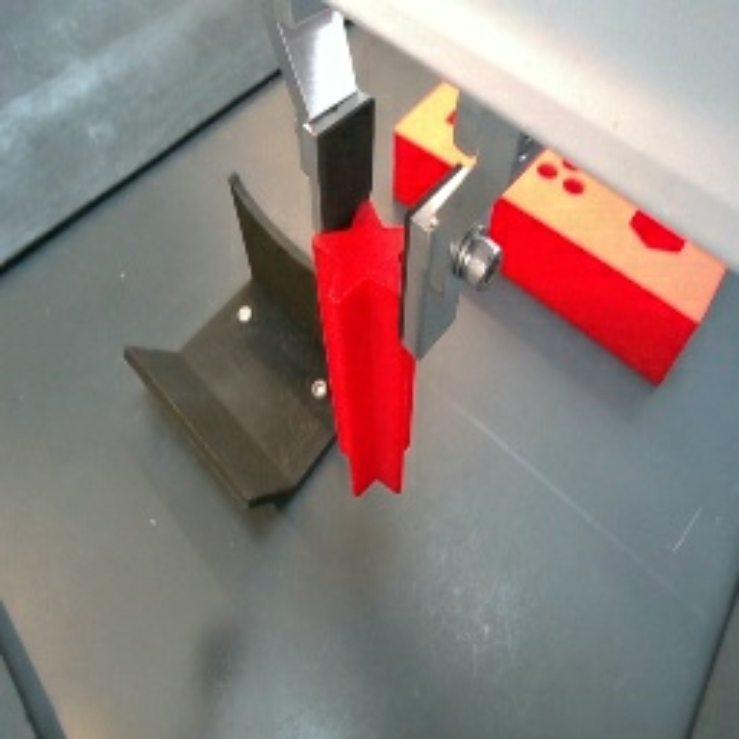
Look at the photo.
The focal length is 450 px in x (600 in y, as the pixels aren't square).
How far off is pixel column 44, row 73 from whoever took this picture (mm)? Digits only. 384
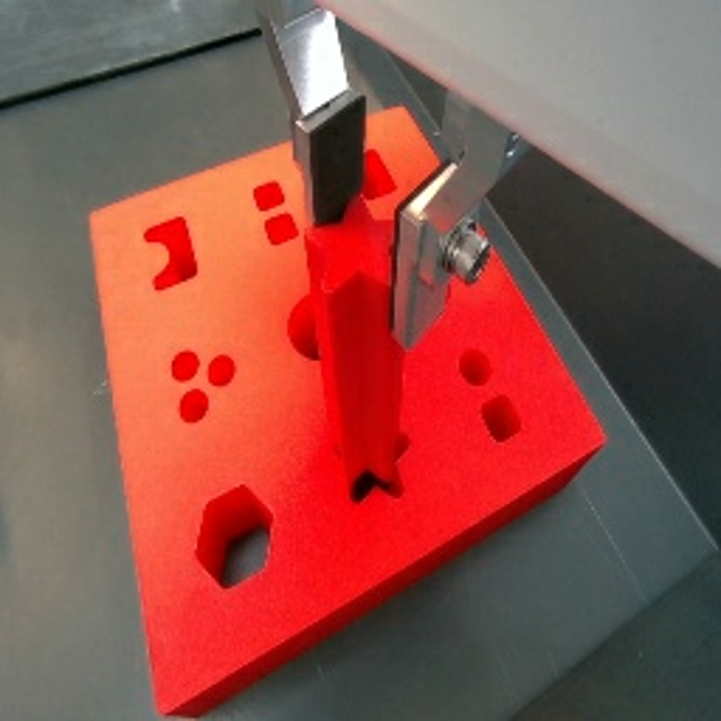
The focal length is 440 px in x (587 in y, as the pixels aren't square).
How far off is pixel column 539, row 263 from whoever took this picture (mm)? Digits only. 332
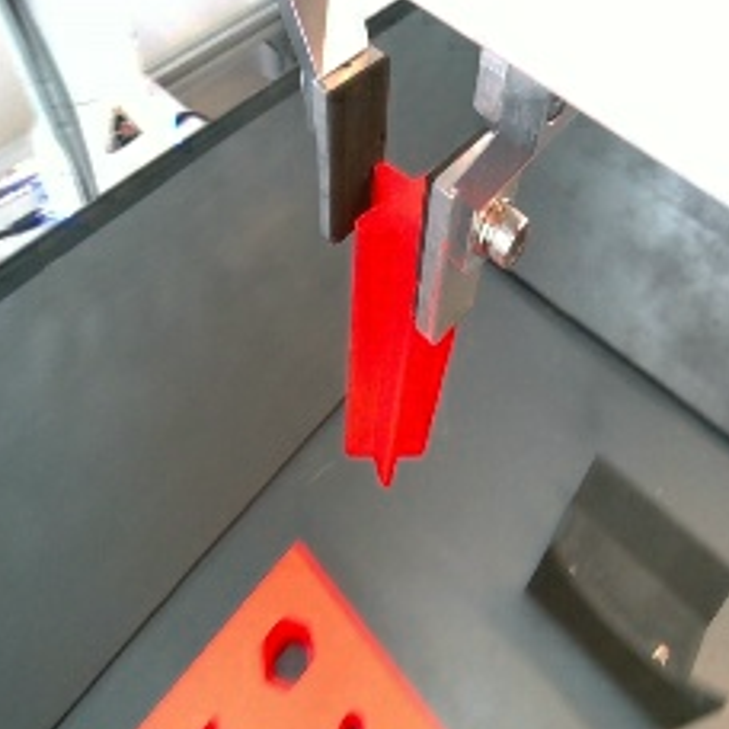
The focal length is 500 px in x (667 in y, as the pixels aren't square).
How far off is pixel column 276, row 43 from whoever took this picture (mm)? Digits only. 956
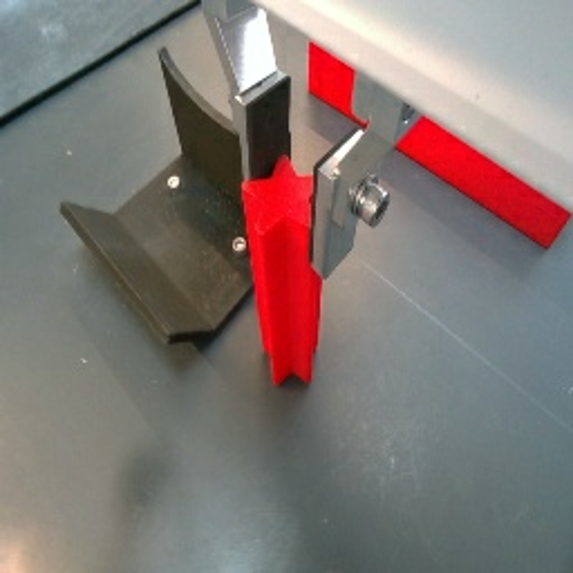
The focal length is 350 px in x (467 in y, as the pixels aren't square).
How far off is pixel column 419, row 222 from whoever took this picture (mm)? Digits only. 265
